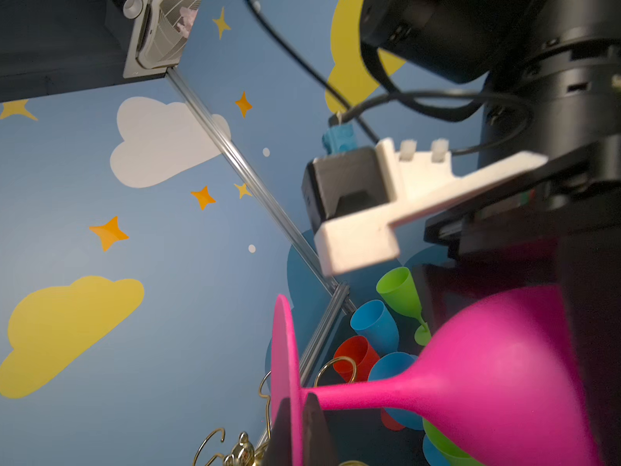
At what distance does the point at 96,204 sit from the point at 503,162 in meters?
0.68

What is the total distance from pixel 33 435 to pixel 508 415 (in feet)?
2.02

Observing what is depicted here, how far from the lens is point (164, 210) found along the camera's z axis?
2.085 ft

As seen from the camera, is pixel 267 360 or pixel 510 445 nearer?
pixel 510 445

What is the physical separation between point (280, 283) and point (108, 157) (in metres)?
0.53

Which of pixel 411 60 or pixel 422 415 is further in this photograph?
pixel 411 60

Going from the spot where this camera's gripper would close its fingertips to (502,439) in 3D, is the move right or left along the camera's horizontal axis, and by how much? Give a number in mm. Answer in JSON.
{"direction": "right", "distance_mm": 73}

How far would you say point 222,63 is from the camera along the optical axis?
742 millimetres

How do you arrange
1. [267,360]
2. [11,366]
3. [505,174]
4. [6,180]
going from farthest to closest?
[267,360]
[6,180]
[11,366]
[505,174]

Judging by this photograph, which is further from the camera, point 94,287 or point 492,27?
point 94,287

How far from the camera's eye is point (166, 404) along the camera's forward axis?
0.49 meters

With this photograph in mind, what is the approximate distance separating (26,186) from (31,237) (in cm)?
9.4

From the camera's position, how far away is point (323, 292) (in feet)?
3.08

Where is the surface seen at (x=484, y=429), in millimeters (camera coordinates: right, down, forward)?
(62, 65, 91)

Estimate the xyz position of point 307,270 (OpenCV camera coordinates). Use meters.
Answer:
(-0.013, 0.131, 0.917)

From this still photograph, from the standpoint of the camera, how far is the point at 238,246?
749mm

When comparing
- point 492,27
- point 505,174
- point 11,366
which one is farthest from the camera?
point 11,366

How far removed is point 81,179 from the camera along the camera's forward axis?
535mm

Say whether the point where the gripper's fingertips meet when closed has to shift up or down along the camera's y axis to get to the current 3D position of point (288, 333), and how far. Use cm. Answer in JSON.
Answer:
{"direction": "up", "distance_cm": 2.5}

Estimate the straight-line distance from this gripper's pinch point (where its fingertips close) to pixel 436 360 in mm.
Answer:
58

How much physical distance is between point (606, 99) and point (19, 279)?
69.5cm

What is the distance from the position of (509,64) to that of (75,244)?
66.5 cm

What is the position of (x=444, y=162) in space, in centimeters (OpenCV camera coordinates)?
(5.5, -2.6, 11.5)

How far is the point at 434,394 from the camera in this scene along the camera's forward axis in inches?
3.75

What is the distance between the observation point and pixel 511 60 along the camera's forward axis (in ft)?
0.48

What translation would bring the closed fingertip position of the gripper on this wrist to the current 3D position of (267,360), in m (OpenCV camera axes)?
(-0.113, 0.269, 0.596)

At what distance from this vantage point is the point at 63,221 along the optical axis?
1.598 feet
